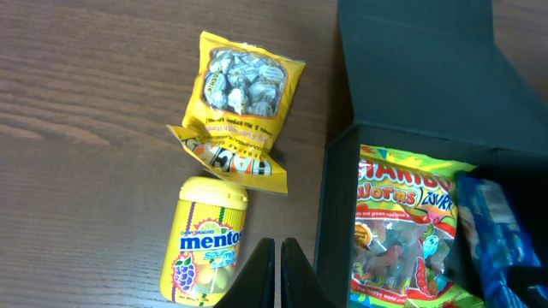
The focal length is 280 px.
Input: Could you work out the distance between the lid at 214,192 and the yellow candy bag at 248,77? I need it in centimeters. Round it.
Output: 12
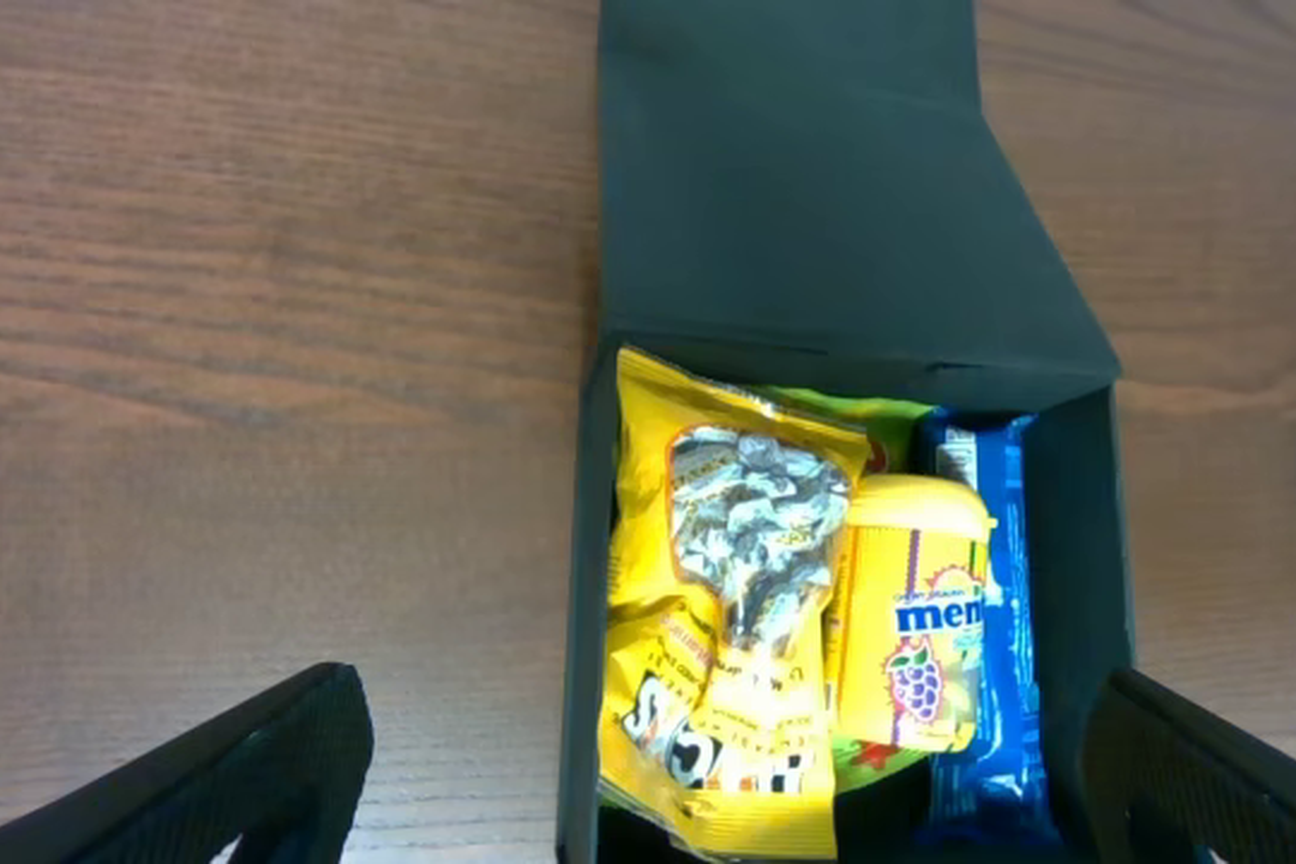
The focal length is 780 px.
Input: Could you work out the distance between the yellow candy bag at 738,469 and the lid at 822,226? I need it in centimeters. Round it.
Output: 11
